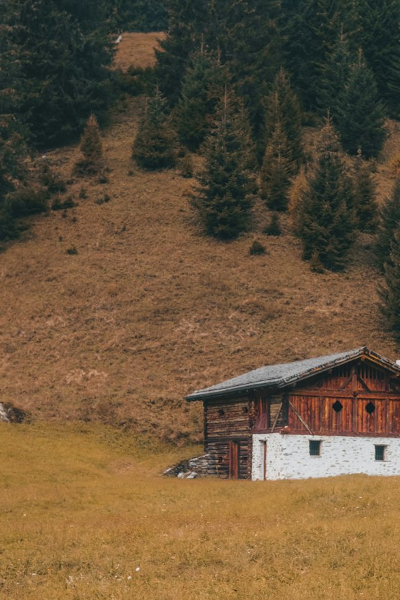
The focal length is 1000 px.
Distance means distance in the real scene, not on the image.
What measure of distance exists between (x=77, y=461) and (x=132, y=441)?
19.1 ft

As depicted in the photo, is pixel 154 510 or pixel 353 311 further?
pixel 353 311

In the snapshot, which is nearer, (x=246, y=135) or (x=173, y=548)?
(x=173, y=548)

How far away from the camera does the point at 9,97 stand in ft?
241

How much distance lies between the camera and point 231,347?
6098cm

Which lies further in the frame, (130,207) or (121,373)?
(130,207)

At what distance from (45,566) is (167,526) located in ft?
17.7

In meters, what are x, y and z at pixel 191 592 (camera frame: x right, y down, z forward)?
(-0.16, 5.51, 18.79)

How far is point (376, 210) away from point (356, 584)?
59.5 metres

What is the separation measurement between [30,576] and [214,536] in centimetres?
534

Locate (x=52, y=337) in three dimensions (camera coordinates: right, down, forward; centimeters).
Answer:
(-909, 230, 6214)

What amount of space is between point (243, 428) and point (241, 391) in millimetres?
1920

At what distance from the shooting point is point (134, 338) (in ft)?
204

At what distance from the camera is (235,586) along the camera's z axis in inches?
763

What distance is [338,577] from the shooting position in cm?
1954

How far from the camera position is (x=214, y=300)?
6581 centimetres

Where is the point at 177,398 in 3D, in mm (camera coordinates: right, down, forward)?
(-1275, 5574, 56282)

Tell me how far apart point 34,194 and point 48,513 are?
149ft

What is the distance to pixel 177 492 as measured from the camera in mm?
38126

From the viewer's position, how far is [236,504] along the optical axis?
32.0 m

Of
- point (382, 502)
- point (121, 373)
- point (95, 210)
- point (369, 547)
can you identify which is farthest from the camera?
point (95, 210)

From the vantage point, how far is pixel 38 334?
62.4m

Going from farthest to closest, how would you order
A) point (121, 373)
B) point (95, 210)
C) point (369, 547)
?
point (95, 210) > point (121, 373) > point (369, 547)
